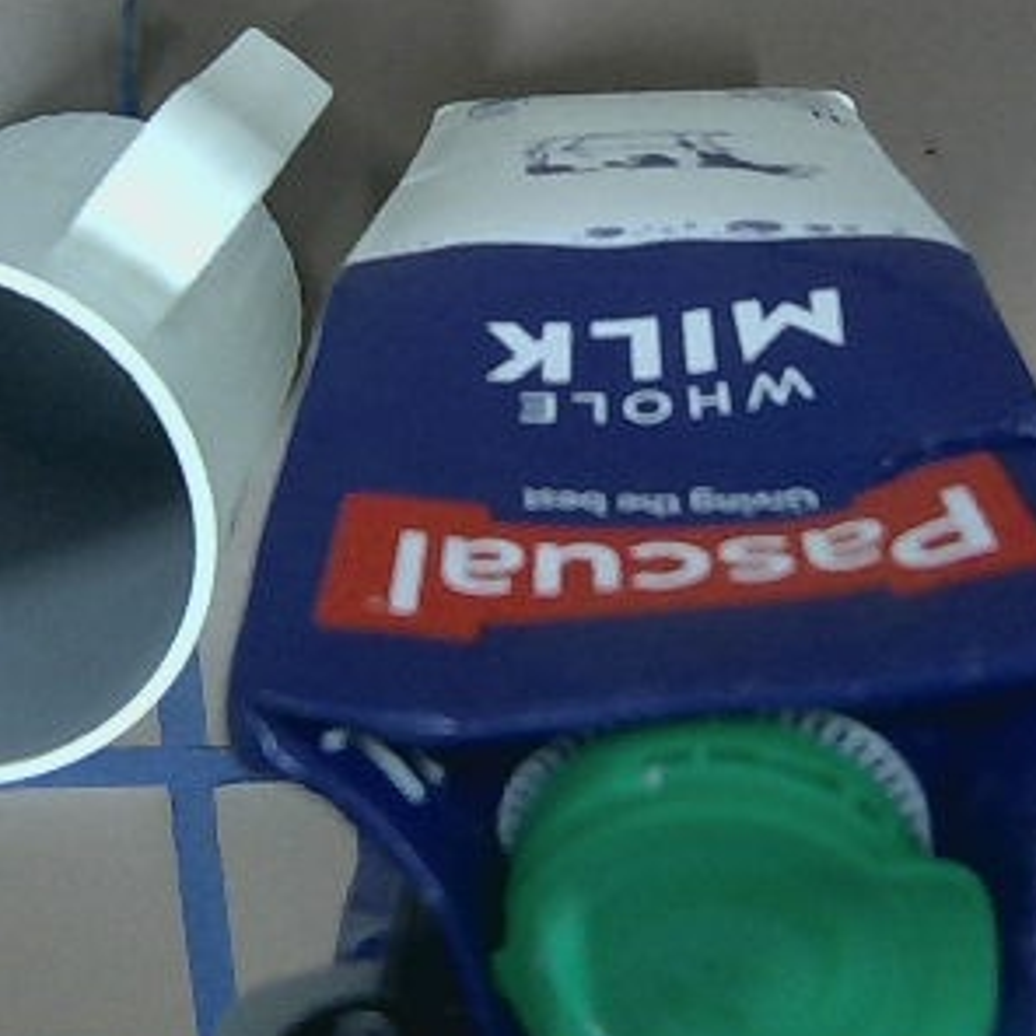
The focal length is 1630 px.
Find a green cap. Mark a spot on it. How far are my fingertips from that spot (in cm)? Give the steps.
Where the fingertips would meet: at (683, 883), depth ≈ 16.0 cm
Green cap: at (740, 946), depth ≈ 11.1 cm
Ahead = object depth − fingertip depth = 11.1 − 16.0 = -4.9 cm
Right of the fingertips ≈ 0.0 cm
Down from the fingertips ≈ -1.4 cm
Straight-line distance = √(ahead² + right² + down²) = √((-4.9)² + 0.0² + (-1.4)²) = 5.1 cm
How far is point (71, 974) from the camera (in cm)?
36.3
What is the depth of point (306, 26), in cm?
29.6
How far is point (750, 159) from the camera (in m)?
0.222
